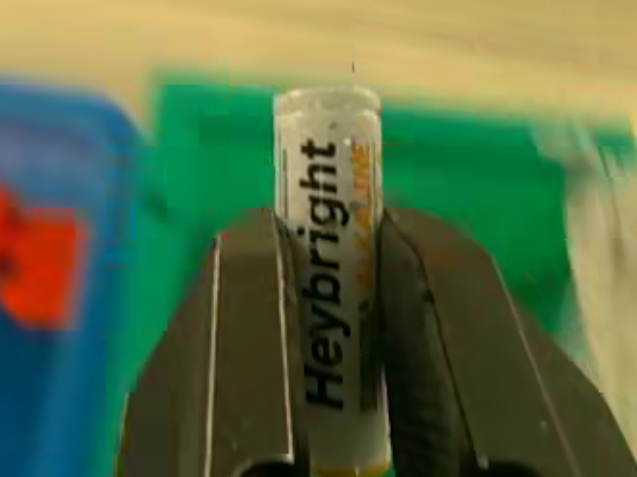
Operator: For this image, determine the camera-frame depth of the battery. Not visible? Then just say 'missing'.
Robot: 9 cm
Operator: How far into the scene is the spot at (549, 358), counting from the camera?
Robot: 7 cm
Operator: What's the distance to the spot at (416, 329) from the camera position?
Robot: 7 cm
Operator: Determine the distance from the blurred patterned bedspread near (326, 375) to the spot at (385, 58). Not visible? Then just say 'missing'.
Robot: missing
